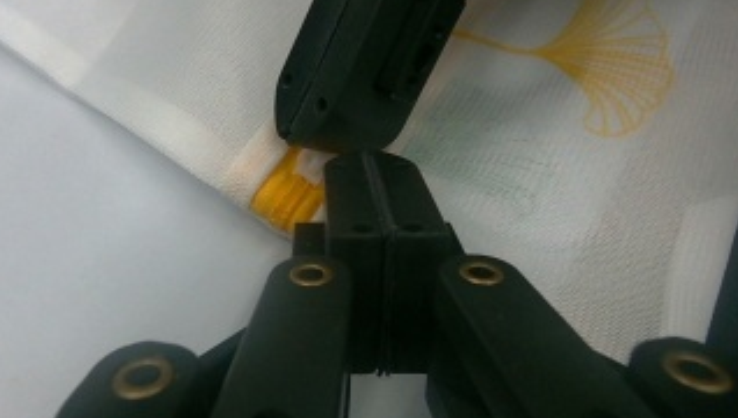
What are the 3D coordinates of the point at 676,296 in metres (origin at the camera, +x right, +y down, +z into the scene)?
(0.065, 0.018, 0.110)

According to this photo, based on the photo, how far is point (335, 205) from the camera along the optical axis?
0.075 m

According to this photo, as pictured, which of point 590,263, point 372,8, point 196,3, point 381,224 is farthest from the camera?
point 196,3

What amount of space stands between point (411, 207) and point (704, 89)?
0.340 feet

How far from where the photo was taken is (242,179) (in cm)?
11.5

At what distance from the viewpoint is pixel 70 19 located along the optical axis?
5.45 inches

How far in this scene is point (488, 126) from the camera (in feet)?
0.420

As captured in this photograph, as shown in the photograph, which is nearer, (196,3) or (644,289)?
(644,289)

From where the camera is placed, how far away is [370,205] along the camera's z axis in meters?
0.074

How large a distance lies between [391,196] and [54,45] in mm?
116

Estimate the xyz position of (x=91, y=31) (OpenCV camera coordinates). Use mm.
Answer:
(-78, -50, 136)

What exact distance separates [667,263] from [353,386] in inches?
2.87

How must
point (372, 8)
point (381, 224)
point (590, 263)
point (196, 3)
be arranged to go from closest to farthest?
point (381, 224)
point (372, 8)
point (590, 263)
point (196, 3)

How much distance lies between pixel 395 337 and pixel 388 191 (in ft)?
0.076

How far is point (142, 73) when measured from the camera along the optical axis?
0.130 metres

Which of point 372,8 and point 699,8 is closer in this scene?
point 372,8

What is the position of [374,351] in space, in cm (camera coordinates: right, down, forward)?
(0.1, 2.0, 7.2)

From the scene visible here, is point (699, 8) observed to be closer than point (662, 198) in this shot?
No

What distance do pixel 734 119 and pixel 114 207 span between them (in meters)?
0.154

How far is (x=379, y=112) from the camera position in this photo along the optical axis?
0.340 feet

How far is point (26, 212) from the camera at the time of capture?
11.8cm

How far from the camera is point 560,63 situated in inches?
5.34

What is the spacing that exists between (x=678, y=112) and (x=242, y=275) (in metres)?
0.114
